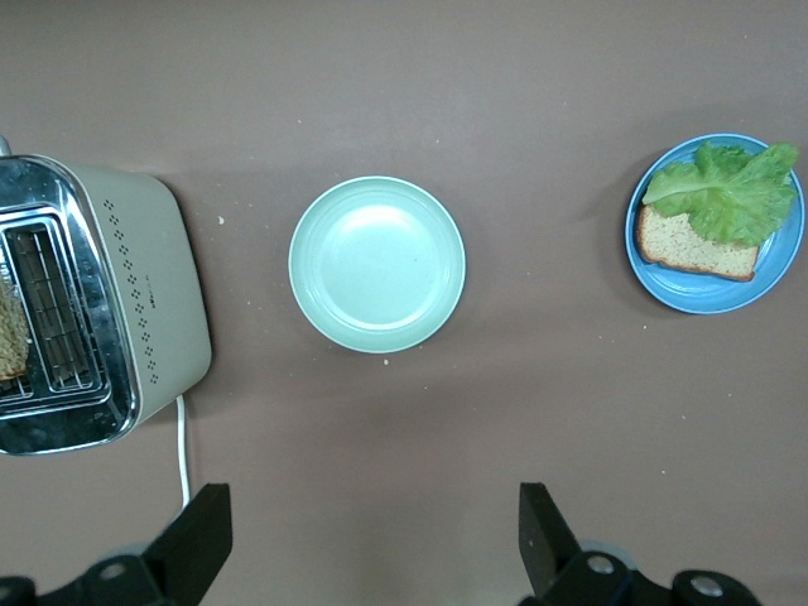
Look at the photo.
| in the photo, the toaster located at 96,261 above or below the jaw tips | above |
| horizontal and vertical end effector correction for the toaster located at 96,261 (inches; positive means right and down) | -9.5, -3.1 |
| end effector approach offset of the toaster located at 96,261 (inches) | 9.3 |
